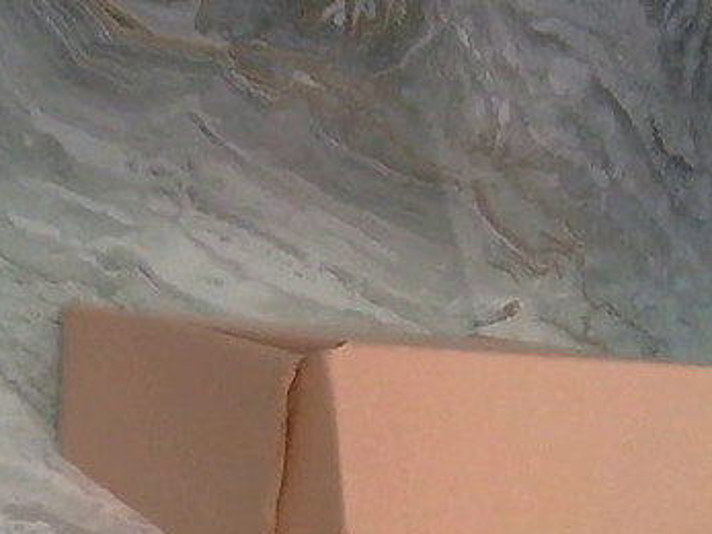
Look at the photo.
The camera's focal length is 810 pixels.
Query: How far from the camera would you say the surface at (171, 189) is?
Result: about 0.216 m
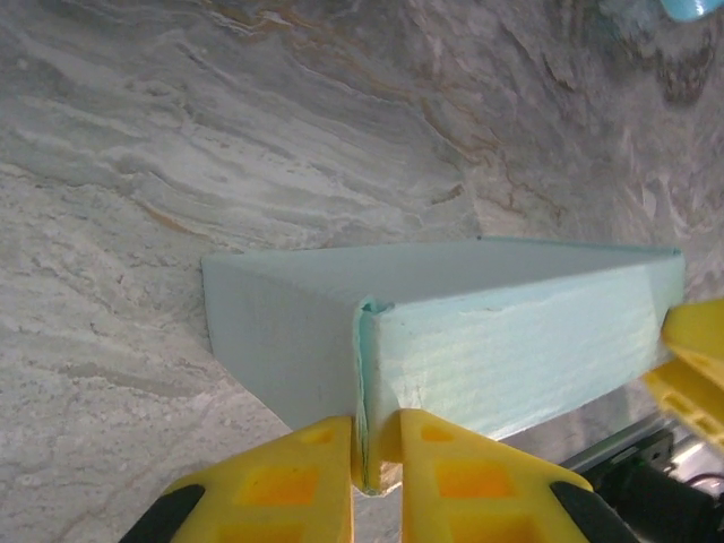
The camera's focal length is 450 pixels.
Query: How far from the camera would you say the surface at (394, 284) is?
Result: about 0.107 m
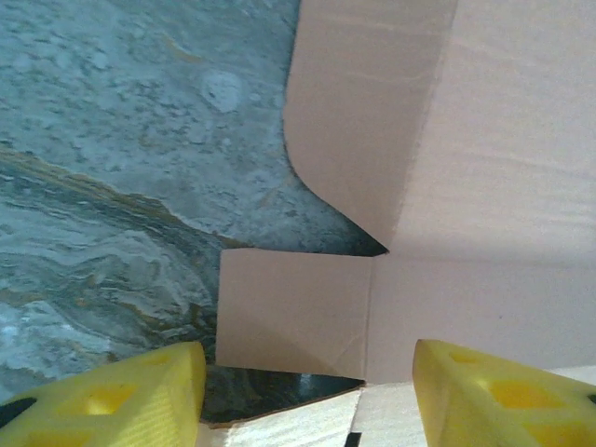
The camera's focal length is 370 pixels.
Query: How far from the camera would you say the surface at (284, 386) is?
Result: about 0.127 m
